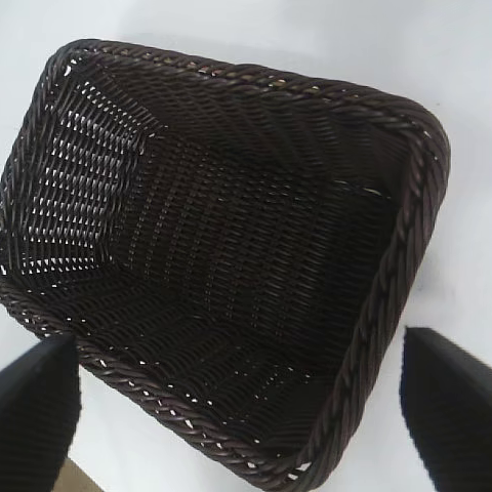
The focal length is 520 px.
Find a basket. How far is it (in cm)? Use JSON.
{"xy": [380, 308], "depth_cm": 21.3}
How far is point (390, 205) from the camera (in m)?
0.332
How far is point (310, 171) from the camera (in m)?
0.353
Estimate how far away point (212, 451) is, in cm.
24.0
